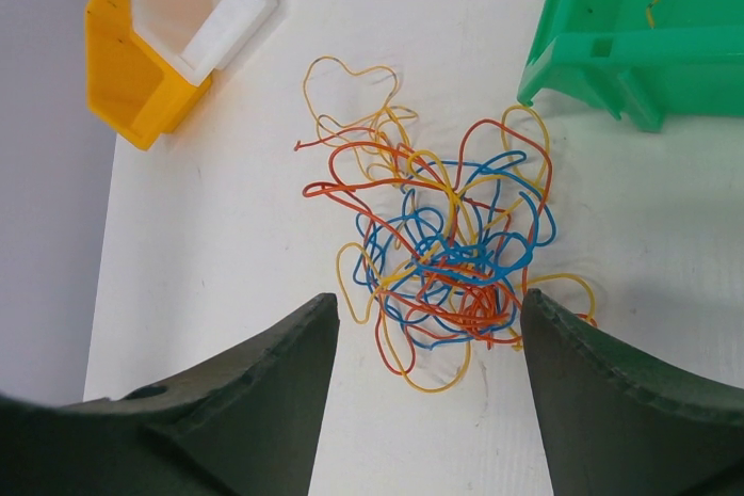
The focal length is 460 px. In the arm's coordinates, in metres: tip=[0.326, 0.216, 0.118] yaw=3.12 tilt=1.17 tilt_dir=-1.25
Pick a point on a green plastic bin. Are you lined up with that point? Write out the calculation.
Green plastic bin: pixel (729, 62)
Going straight down, the gripper lands at: (559, 308)
Gap right in the picture ~ 0.087 m
Gap up in the picture ~ 0.066 m
Picture right, in the arm's axes = (cos(yaw), sin(yaw)) = (cos(3.12), sin(3.12)) = (-1.000, 0.022)
Picture up, in the arm's axes = (-sin(yaw), cos(yaw)) = (-0.022, -1.000)
Move = gap right * picture right + gap up * picture up = 0.087 * (-1.000, 0.022) + 0.066 * (-0.022, -1.000) = (-0.088, -0.064) m
Target = tip + move = (0.326, 0.216) + (-0.088, -0.064) = (0.238, 0.152) m
Distance to move = sqrt((-0.088)**2 + (-0.064)**2) = 0.109 m
Lined up (within 0.02 m)? 0.109 >= 0.02, so no
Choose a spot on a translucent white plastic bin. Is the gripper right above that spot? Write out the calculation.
Translucent white plastic bin: pixel (224, 9)
Going straight down, the gripper lands at: (559, 308)
Gap right in the picture ~ -0.272 m
Gap up in the picture ~ 0.264 m
Picture right, in the arm's axes = (cos(yaw), sin(yaw)) = (cos(3.12), sin(3.12)) = (-1.000, 0.022)
Picture up, in the arm's axes = (-sin(yaw), cos(yaw)) = (-0.022, -1.000)
Move = gap right * picture right + gap up * picture up = -0.272 * (-1.000, 0.022) + 0.264 * (-0.022, -1.000) = (0.266, -0.270) m
Target = tip + move = (0.326, 0.216) + (0.266, -0.270) = (0.592, -0.054) m
Distance to move = sqrt(0.266**2 + (-0.270)**2) = 0.379 m
Lined up (within 0.02 m)? 0.379 >= 0.02, so no
